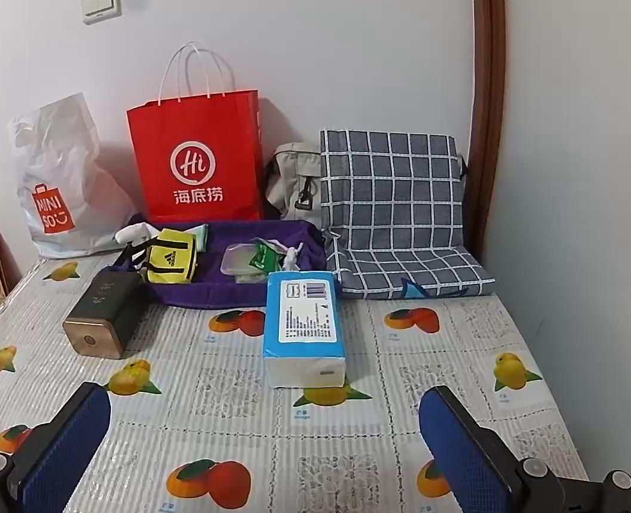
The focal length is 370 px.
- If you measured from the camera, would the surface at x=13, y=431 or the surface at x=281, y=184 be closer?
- the surface at x=13, y=431
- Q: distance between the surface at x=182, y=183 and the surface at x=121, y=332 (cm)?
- 32.7 cm
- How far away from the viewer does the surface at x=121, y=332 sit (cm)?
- 42.7 cm
